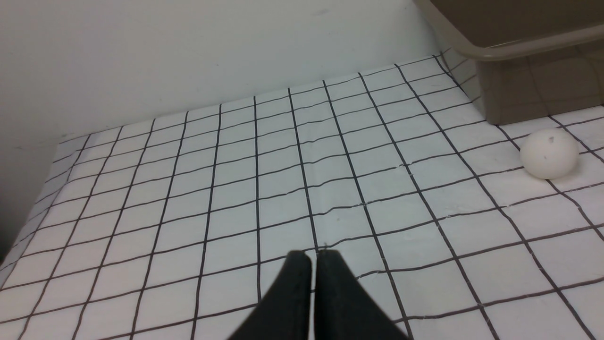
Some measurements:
> The surface at (361, 115) further away than the surface at (561, 100)?
yes
> Depth reading at the surface at (532, 64) (cm)? Answer in a sentence.
I'd estimate 36.2 cm.
> Answer this for the image: the surface at (80, 124) closer to the camera than the surface at (145, 194)?
no
> How far from the camera would you say the surface at (33, 289) is (cm)? Tell me briefly.
Around 37.9 cm.
> How much distance separates the camera from the surface at (4, 320) (cm)? Tell me briefly.
Around 35.5 cm.
